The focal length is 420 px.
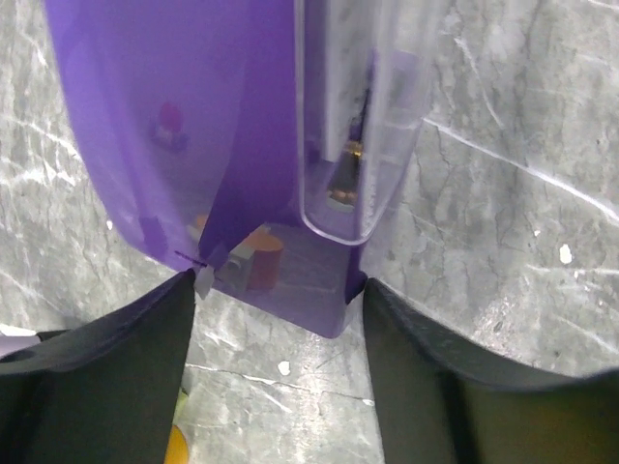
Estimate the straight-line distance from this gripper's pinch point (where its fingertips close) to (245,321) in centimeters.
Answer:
7.5

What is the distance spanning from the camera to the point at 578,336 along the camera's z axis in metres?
0.19

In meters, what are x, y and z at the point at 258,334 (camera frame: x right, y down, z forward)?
(-0.026, 0.053, 0.214)

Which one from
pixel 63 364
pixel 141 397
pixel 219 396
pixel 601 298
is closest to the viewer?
pixel 63 364

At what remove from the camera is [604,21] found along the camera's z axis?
0.600ft

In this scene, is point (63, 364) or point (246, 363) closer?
point (63, 364)

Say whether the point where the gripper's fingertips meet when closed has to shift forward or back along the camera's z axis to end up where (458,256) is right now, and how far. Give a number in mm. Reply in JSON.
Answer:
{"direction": "forward", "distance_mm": 48}

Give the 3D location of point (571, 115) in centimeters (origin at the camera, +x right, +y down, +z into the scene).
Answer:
(11.5, -5.1, 18.7)

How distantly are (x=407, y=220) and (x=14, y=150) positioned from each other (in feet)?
0.73

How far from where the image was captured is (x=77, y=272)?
0.23 meters

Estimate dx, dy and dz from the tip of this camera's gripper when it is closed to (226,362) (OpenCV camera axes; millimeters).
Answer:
(-33, 50, 68)

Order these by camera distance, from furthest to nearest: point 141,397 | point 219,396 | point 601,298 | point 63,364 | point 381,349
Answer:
point 219,396 → point 601,298 → point 381,349 → point 141,397 → point 63,364

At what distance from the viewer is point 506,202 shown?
0.631ft

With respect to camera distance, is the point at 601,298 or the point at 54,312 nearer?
the point at 601,298

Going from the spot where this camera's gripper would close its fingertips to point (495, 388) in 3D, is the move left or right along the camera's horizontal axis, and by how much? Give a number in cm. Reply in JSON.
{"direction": "right", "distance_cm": 3.5}

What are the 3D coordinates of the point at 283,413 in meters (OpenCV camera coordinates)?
(-0.013, 0.093, 0.213)

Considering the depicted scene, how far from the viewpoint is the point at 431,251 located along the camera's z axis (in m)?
0.20

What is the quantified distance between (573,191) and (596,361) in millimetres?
77

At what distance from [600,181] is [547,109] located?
0.04 m

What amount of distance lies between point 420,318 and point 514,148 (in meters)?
0.12

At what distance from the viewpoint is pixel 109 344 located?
0.08 metres

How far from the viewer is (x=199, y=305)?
0.22m

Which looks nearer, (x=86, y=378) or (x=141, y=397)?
(x=86, y=378)

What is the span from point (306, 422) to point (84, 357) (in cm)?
16.2

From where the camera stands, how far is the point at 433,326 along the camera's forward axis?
0.10m

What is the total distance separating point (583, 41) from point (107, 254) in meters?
0.25

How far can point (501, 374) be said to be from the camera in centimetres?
6.7
